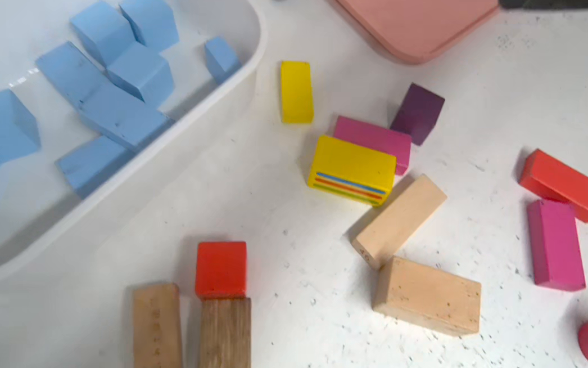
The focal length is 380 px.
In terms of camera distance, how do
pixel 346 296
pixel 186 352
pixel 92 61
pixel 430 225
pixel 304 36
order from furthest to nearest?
pixel 304 36, pixel 92 61, pixel 430 225, pixel 346 296, pixel 186 352

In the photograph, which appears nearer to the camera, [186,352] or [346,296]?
[186,352]

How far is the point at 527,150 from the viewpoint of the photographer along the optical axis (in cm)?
31.5

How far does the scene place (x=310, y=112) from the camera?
0.299 meters

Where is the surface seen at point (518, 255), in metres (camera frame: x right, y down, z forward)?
(0.169, 0.051, 0.276)

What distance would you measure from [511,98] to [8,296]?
0.410 metres

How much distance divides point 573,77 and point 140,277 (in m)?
0.413

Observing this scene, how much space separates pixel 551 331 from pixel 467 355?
0.066 metres

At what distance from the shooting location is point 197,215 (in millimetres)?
271

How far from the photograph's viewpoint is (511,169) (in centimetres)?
30.6

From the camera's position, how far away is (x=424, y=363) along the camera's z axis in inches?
9.50

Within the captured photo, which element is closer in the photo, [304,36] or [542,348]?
[542,348]

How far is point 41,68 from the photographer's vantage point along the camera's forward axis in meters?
0.293

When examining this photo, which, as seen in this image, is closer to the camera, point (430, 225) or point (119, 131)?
point (119, 131)

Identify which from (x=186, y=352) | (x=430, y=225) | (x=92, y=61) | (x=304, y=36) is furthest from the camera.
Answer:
(x=304, y=36)

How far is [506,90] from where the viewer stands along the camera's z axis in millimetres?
341

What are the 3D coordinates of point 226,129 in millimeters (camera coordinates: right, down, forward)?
(-52, -40, 300)

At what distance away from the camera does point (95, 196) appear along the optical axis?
0.658 ft

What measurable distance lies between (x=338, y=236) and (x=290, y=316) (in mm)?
62

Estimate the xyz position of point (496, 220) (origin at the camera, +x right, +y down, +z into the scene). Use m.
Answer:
(0.158, 0.027, 0.286)

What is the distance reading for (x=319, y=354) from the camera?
239 mm

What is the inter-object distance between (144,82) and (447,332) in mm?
261

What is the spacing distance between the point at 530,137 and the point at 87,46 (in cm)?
37.1
